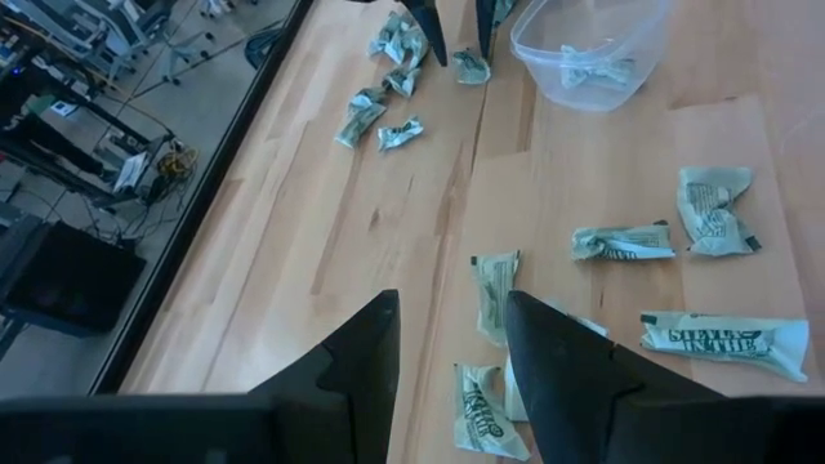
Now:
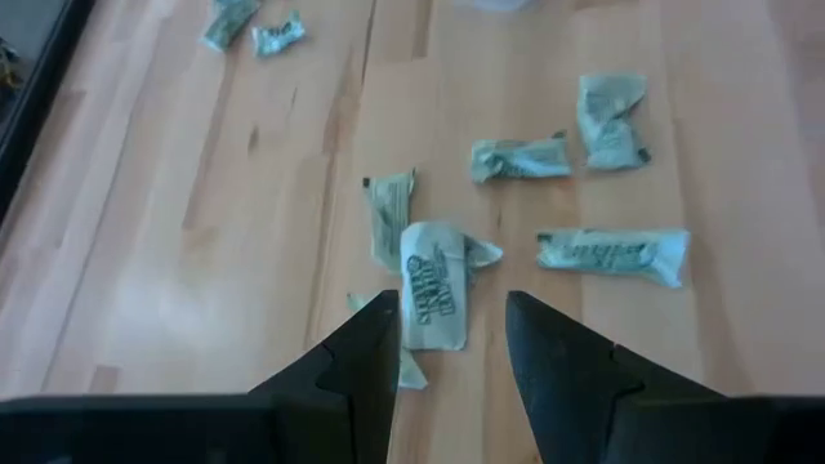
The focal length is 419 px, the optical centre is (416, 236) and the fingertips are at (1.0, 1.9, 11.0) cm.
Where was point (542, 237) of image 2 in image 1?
[646, 319]
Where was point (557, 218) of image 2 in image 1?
[661, 301]
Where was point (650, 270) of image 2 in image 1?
[768, 359]
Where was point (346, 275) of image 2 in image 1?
[452, 346]
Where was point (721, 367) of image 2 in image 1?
out of view
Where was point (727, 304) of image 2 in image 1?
out of view
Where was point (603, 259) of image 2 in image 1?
[714, 345]
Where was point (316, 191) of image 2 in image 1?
[427, 267]
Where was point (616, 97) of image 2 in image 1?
[720, 187]
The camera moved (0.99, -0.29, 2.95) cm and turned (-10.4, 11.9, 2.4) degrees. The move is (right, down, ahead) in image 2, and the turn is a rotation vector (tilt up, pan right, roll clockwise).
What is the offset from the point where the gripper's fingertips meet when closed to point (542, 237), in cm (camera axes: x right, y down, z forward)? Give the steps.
In image 1: (646, 319)
Lens distortion: small
Corrected for the turn = (646, 319) rotated by (10.4, -11.9, -2.4) degrees = (542, 231)
Parallax in y = 231 - 237 = -6 px, too small to triangulate
Depth by eye ≈ 20.0 cm
Right of the camera = (x - centre x) * depth / focal length = (542 - 416) * 20.0 / 419 = 6.0 cm
Down from the camera = (y - centre y) * depth / focal length = (237 - 236) * 20.0 / 419 = 0.0 cm
From the fingertips = (right, down, depth) - fingertips = (6.0, 0.0, 20.0) - (1.0, 1.9, 11.0) = (5.0, -1.9, 9.0) cm
Between the fingers? no
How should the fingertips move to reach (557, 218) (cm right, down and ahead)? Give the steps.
In image 1: (661, 301)
Lens distortion: small
Corrected for the turn = (661, 301) rotated by (10.4, -11.9, -2.4) degrees = (555, 214)
Parallax in y = 214 - 218 = -4 px, too small to triangulate
Depth by eye ≈ 21.7 cm
Right of the camera = (x - centre x) * depth / focal length = (557 - 416) * 21.7 / 419 = 7.3 cm
Down from the camera = (y - centre y) * depth / focal length = (218 - 236) * 21.7 / 419 = -0.9 cm
From the fingertips = (right, down, depth) - fingertips = (7.3, -0.9, 21.7) - (1.0, 1.9, 11.0) = (6.3, -2.8, 10.7) cm
Between the fingers? no
